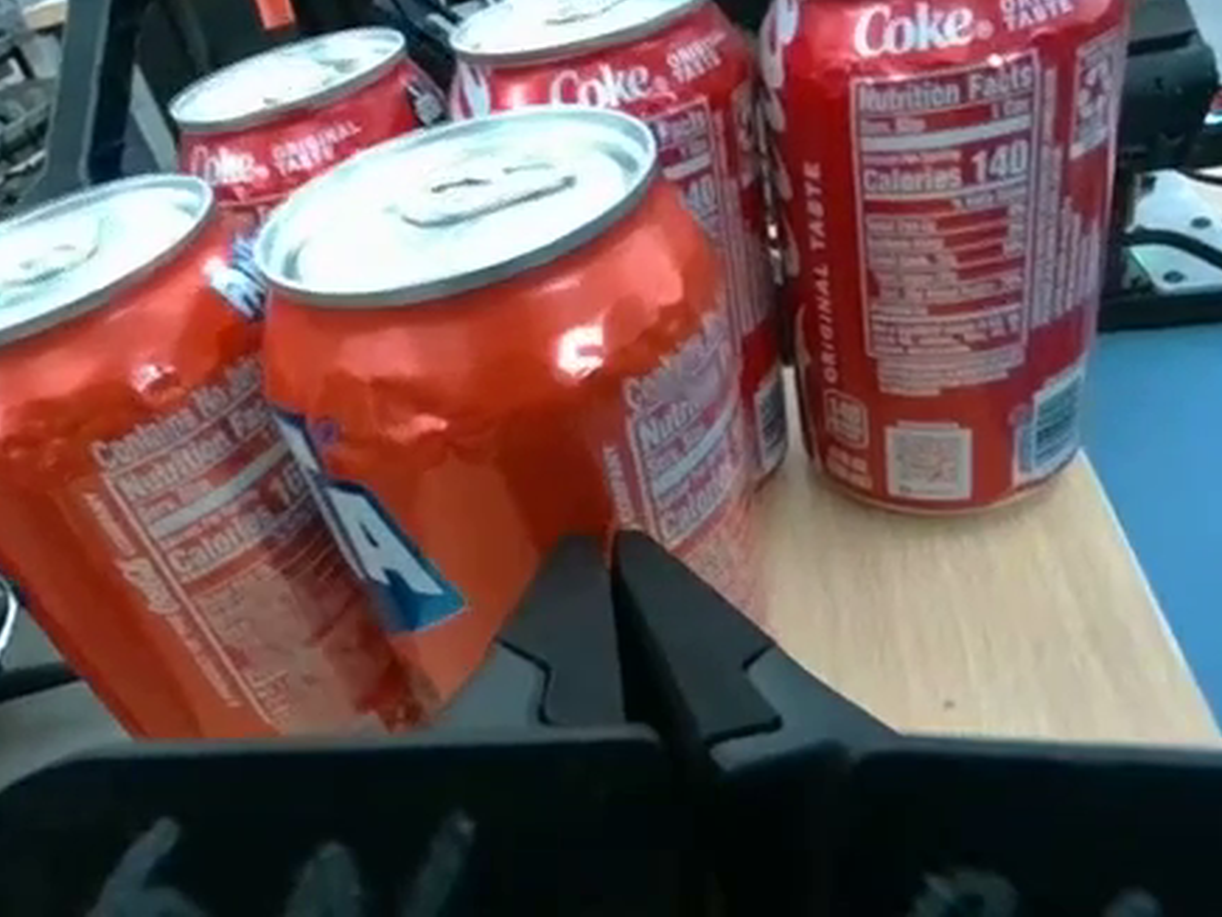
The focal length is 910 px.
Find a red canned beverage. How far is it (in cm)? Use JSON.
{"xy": [945, 35], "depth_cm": 14.8}
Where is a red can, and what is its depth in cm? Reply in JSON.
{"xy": [503, 357], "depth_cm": 10.1}
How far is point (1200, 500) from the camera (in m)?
0.38
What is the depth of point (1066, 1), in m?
0.15
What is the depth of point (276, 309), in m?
0.11
